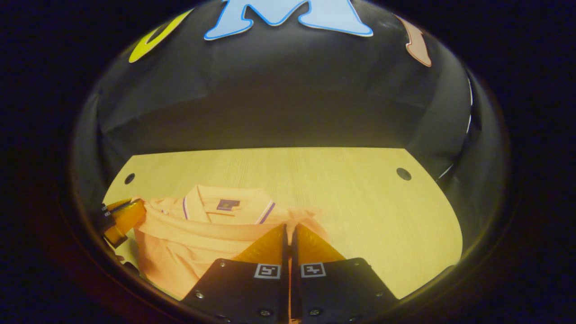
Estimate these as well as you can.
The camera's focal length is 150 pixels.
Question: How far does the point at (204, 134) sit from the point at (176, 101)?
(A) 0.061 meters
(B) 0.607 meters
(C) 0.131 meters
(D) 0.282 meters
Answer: (C)

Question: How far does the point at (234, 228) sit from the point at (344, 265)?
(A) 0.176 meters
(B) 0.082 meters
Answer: (A)

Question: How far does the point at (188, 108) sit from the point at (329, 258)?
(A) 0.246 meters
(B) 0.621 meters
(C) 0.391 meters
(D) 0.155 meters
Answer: (C)

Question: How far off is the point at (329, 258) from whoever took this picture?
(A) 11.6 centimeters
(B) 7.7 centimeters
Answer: (B)

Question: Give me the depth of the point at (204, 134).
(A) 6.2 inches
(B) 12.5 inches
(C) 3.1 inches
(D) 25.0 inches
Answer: (B)

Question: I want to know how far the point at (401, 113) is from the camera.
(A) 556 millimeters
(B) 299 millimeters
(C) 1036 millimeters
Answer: (B)

